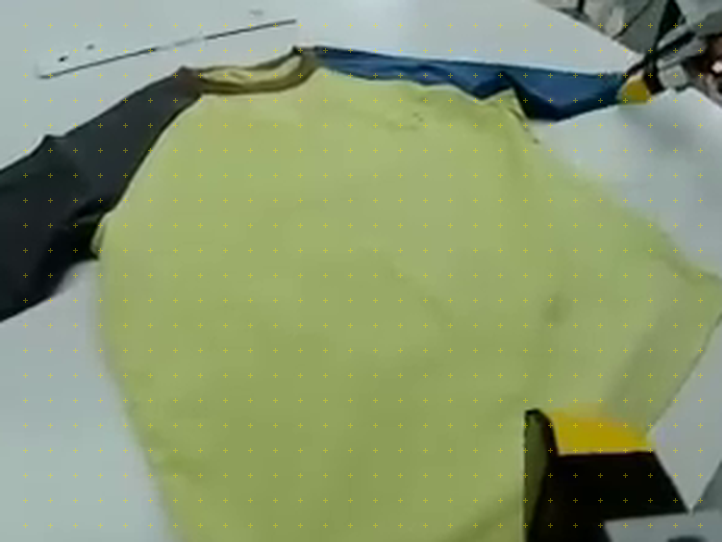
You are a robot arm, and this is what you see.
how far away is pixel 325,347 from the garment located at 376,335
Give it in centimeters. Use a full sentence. Measured in 3D, the distance from the garment located at 376,335 to pixel 325,347 is 2.6 cm.
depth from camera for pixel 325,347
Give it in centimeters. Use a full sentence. The distance from the camera to pixel 325,347 is 24.2 cm.
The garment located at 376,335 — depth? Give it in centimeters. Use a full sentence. Along the camera's viewing axis, the garment located at 376,335 is 25.1 cm out.
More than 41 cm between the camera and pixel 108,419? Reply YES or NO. NO.
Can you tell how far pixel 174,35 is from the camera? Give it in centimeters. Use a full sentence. The photo places pixel 174,35 at a depth of 47.5 cm.
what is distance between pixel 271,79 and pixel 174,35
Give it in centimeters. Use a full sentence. Measured in 3D, the distance from pixel 271,79 to pixel 174,35 is 15.9 cm.
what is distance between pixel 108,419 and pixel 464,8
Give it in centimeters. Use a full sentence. The actual distance between pixel 108,419 and pixel 464,8 is close to 66.3 cm.
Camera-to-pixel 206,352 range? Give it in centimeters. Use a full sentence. The distance from the camera to pixel 206,352 is 22.9 cm.
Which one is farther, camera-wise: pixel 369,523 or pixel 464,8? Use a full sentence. Of pixel 369,523 and pixel 464,8, the more remote from the camera is pixel 464,8.
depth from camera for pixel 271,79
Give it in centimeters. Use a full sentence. The depth of pixel 271,79 is 41.1 cm.
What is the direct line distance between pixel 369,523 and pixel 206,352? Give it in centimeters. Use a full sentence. Measured in 3D, the distance from pixel 369,523 to pixel 206,352 is 10.7 cm.
